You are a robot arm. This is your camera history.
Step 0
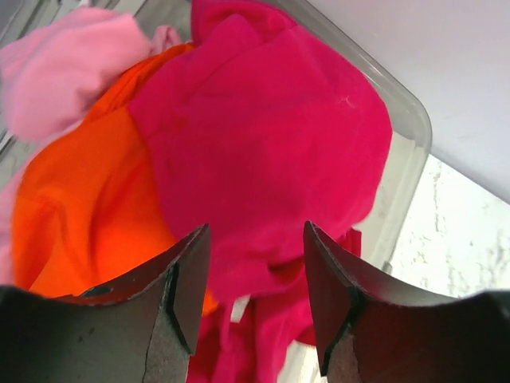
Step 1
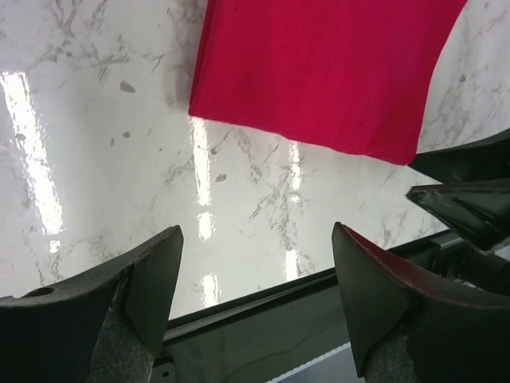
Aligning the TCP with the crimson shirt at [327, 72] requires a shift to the right.
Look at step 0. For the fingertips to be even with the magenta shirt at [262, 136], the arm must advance 3 inches.
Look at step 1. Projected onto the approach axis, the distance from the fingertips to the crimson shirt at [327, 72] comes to 7 inches.
